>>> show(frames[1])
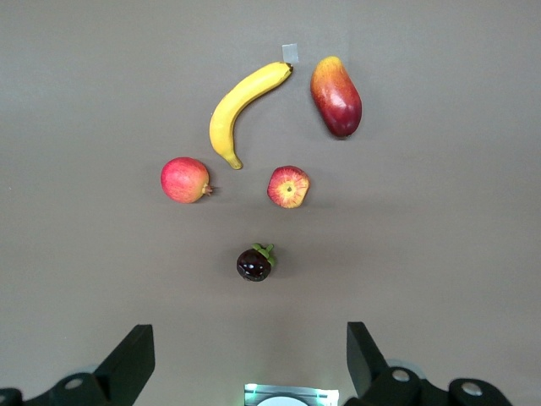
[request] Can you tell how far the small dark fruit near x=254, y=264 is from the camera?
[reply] The depth is 562 millimetres.
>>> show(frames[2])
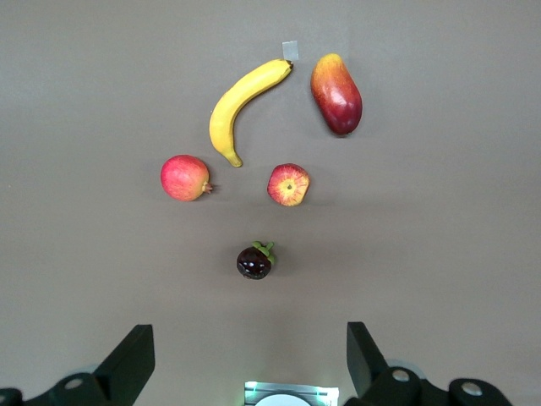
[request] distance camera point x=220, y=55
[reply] 532 millimetres, roughly.
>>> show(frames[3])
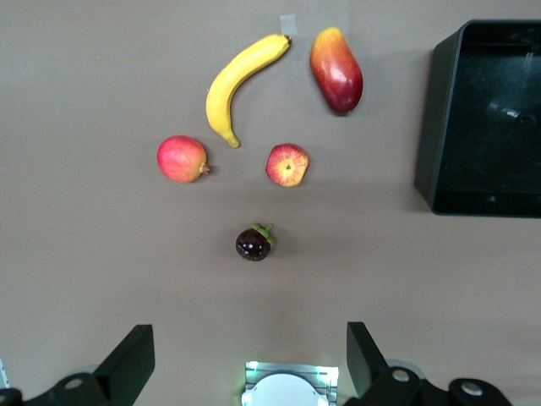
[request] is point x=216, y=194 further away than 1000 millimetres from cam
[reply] No
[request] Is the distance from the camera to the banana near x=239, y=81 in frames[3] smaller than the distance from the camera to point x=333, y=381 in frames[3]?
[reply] Yes
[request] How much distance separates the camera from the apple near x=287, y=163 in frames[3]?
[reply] I'd estimate 502 millimetres.
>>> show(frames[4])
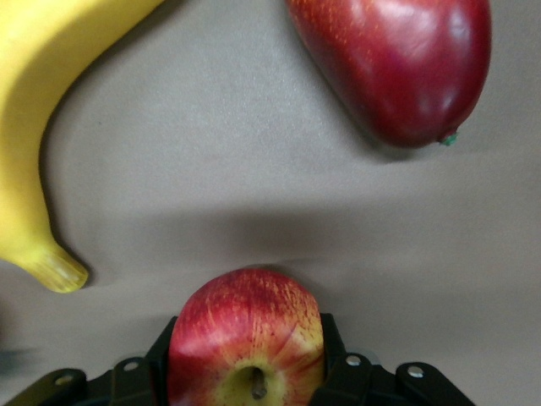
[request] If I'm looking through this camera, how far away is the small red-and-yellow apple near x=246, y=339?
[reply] The small red-and-yellow apple near x=246, y=339 sits about 120 millimetres away.
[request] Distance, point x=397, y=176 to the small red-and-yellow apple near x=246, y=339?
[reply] I get 109 millimetres.
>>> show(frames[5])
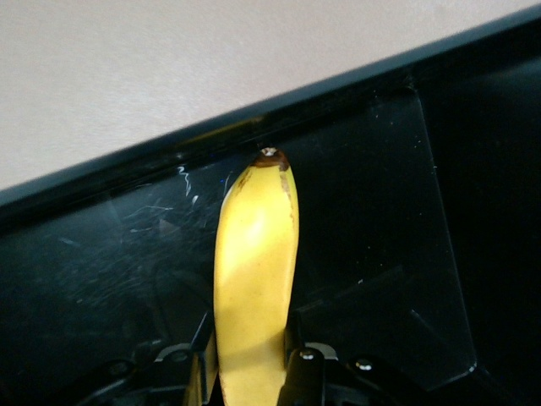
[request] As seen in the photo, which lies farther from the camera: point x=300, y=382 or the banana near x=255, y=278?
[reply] The banana near x=255, y=278 is further.
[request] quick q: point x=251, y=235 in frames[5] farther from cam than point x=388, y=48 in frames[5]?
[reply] No
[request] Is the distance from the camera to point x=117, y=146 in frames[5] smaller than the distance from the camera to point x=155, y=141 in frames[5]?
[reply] No
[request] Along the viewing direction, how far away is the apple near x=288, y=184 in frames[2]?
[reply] It's 513 millimetres away.
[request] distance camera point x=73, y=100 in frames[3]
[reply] Its depth is about 564 millimetres.
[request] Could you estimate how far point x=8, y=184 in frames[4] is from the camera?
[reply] 144 millimetres or so.
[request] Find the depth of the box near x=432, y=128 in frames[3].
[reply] It's 463 millimetres away.
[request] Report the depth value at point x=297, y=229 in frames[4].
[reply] I'd estimate 171 millimetres.
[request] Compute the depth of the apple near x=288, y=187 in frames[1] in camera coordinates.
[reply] It's roughly 514 millimetres from the lens.
